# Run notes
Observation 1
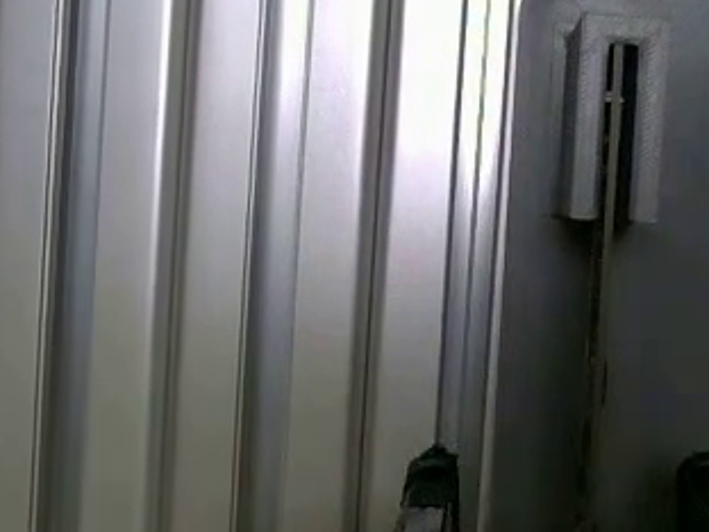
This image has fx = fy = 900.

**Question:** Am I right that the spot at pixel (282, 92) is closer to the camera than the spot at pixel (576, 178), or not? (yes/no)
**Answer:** No.

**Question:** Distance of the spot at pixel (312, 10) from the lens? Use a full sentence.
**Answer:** Judging by eye, the spot at pixel (312, 10) is 17.8 centimetres from the camera.

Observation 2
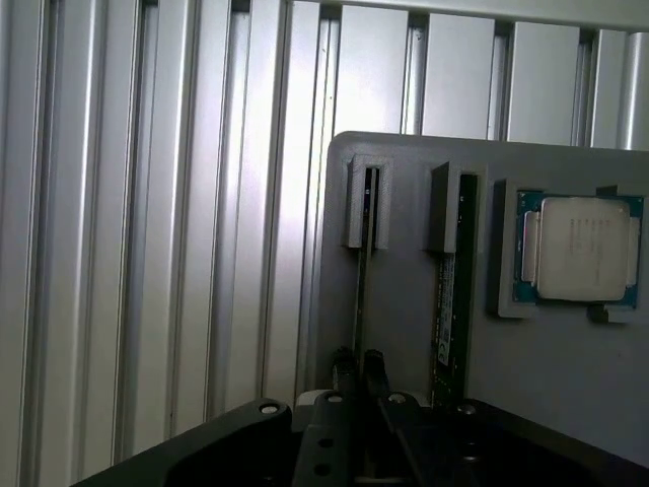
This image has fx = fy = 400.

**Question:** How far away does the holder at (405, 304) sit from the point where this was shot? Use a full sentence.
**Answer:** Seen from the camera, the holder at (405, 304) lies at a depth of 17.2 centimetres.

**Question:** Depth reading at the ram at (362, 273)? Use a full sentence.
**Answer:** The distance from the camera to the ram at (362, 273) is 16.6 centimetres.

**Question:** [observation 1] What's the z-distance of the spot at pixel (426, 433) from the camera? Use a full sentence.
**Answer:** Looking through the camera, the spot at pixel (426, 433) is about 18.0 centimetres away.

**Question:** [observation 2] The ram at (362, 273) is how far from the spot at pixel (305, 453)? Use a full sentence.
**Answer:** The actual distance between the spot at pixel (305, 453) and the ram at (362, 273) is close to 9.2 centimetres.

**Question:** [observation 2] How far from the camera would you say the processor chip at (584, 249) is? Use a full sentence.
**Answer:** The processor chip at (584, 249) is at a depth of 16.2 centimetres.

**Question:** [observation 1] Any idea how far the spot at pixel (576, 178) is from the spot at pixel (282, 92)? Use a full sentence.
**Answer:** The estimated distance from the spot at pixel (282, 92) to the spot at pixel (576, 178) is 6.3 centimetres.

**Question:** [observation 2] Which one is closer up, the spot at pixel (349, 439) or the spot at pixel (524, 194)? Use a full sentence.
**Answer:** Of the two, the spot at pixel (349, 439) and the spot at pixel (524, 194), the one nearest the camera is the spot at pixel (349, 439).

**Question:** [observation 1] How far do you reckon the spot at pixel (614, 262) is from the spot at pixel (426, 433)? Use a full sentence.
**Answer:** A straight line from the spot at pixel (614, 262) to the spot at pixel (426, 433) would be 5.0 centimetres long.

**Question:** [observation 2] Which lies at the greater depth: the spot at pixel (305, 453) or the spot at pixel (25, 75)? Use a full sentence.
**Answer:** Between the spot at pixel (305, 453) and the spot at pixel (25, 75), the one lying at greater depth is the spot at pixel (25, 75).

